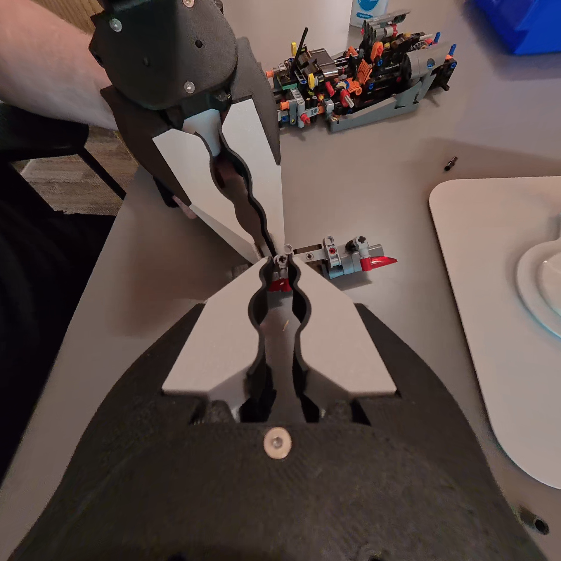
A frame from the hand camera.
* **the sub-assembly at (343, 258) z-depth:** 0.172m
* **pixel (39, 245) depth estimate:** 0.232m
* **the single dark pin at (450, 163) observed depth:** 0.227m
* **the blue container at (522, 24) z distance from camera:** 0.264m
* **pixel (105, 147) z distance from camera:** 1.503m
